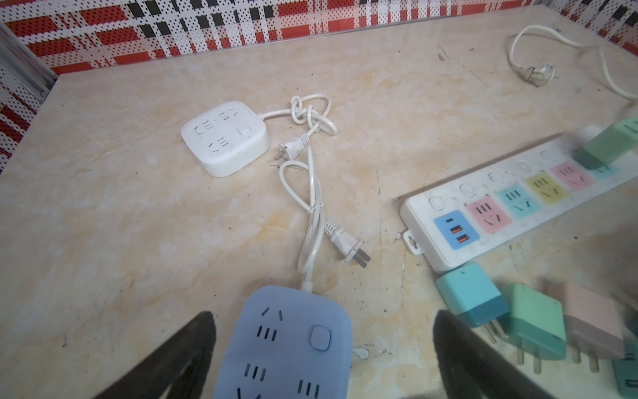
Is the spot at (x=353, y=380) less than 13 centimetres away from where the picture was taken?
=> No.
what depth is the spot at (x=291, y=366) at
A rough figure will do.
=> About 17 centimetres.
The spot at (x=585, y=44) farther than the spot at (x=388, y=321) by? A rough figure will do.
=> About 26 centimetres.
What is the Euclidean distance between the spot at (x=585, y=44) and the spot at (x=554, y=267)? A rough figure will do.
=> About 54 centimetres.
